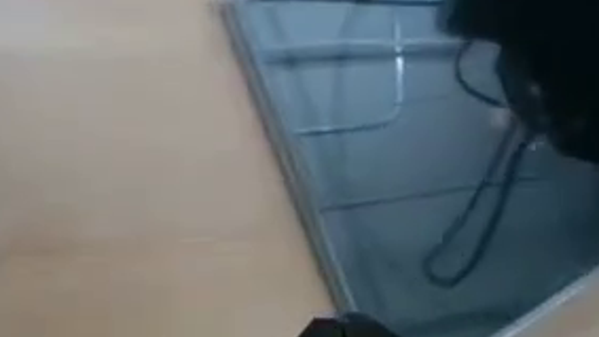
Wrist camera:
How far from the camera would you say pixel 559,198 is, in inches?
About 9.9 in.
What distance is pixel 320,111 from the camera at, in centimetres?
Roughly 20.5 cm.
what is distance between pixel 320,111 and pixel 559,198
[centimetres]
I'd say 10.1 cm.
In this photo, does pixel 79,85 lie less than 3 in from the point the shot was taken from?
No.
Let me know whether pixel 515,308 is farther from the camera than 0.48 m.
No.
